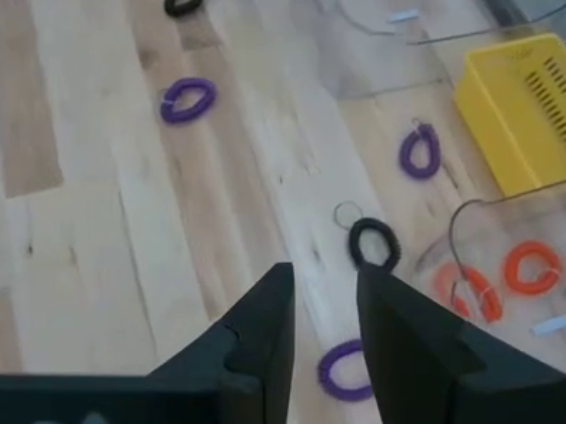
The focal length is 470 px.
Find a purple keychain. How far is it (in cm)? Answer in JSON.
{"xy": [173, 116], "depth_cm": 42.7}
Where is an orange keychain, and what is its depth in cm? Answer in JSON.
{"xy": [535, 287], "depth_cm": 40.5}
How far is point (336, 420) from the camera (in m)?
0.350
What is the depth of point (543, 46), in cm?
46.0
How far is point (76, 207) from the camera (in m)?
0.385
